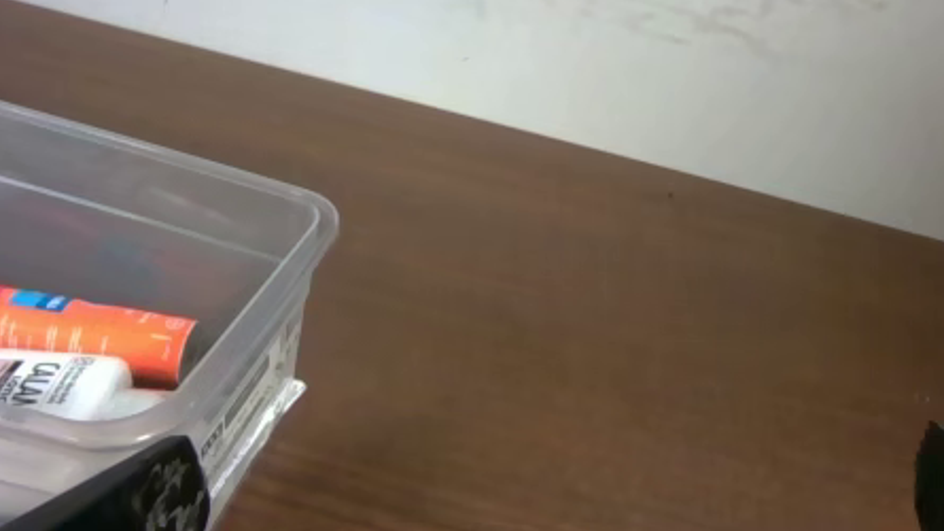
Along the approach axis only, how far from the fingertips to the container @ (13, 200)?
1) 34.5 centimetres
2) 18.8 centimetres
2
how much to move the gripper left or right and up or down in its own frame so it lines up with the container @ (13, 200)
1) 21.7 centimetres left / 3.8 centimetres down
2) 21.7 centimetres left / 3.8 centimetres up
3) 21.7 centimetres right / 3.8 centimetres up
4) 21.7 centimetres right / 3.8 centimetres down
1
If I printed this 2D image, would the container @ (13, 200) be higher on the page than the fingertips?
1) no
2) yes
2
